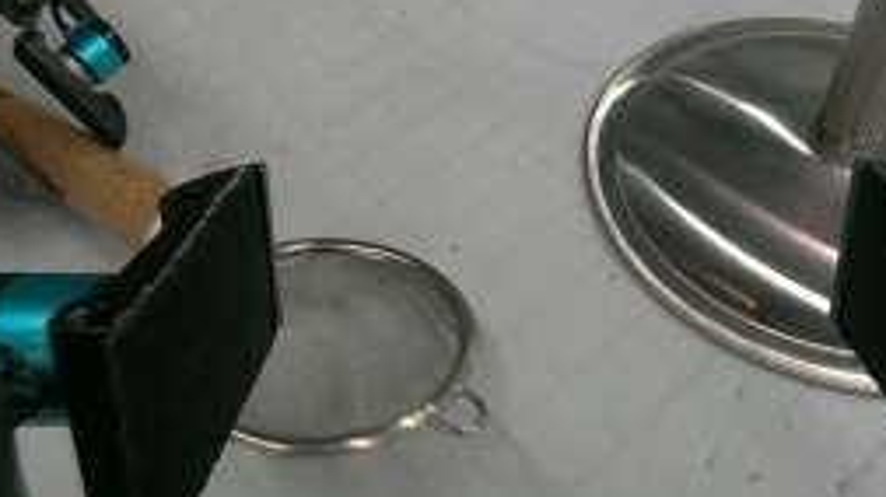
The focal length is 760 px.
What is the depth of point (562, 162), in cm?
23.6
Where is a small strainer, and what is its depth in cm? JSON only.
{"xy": [365, 372], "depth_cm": 19.0}
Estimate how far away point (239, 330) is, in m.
0.089
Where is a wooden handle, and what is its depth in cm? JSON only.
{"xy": [103, 180], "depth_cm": 20.8}
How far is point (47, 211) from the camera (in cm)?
23.0
